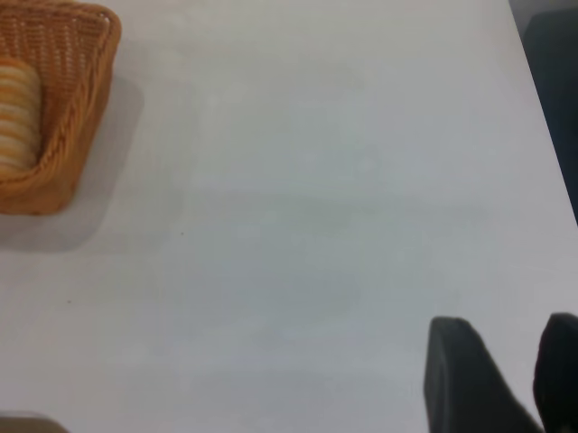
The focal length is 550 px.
**Tell me how far into the scene the surface at column 145, row 27 sits, measured from the camera.
A) 61 cm
B) 123 cm**
A

**Check if the surface at column 377, row 105 is closer to camera than the surface at column 461, row 295.
A) No
B) Yes**
A

**Which is farther away in this picture, the surface at column 163, row 318 or the surface at column 337, row 78?
A) the surface at column 337, row 78
B) the surface at column 163, row 318**
A

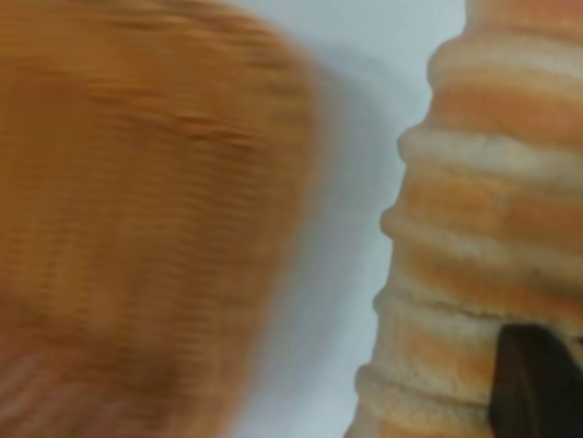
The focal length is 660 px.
**Tell me how far into the scene the surface at column 329, row 46 sits, measured from the camera.
A) 54 cm
B) 16 cm
C) 29 cm**
C

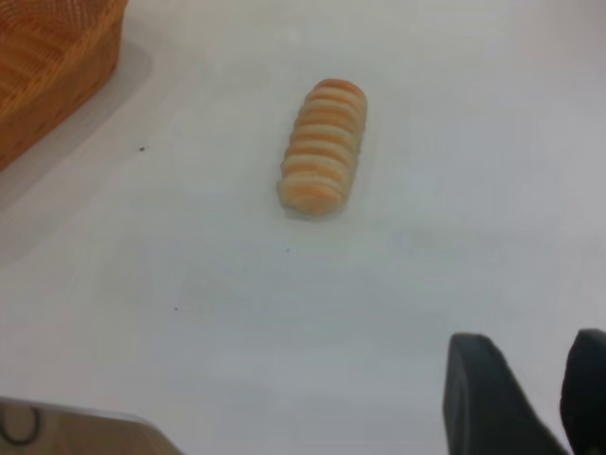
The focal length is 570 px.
**Tell me how far into the scene the surface at column 106, row 77 sits, measured from the camera.
A) 35 cm
B) 58 cm**
B

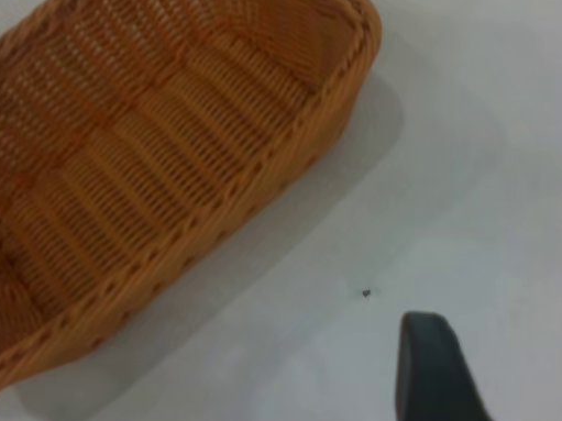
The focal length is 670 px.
**Tell me how far into the scene the surface at column 340, row 343 sits, measured from the camera.
A) 172 cm
B) 103 cm
C) 36 cm
D) 61 cm**
C

